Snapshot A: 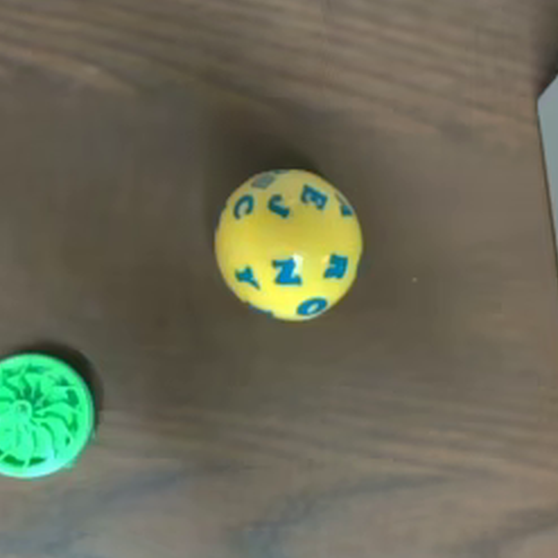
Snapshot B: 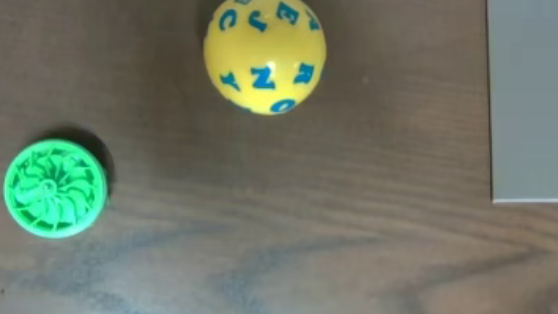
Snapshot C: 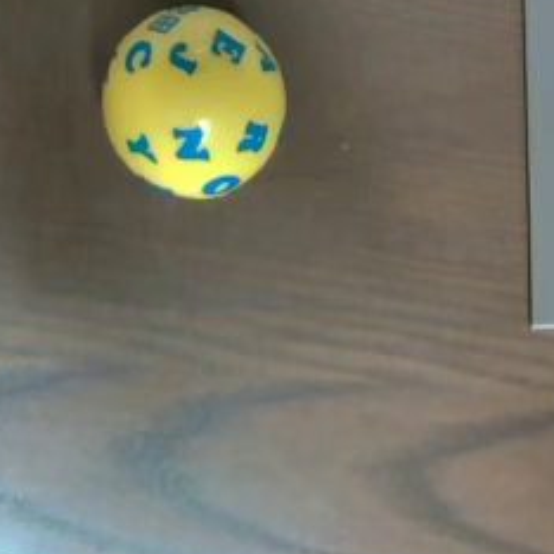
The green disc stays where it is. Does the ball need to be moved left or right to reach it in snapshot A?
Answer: Left
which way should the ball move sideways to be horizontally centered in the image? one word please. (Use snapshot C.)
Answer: Right
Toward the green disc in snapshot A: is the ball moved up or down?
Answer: Down
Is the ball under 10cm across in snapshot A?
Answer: Yes
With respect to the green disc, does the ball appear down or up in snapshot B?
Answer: Up
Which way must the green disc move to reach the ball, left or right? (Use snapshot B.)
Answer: Right
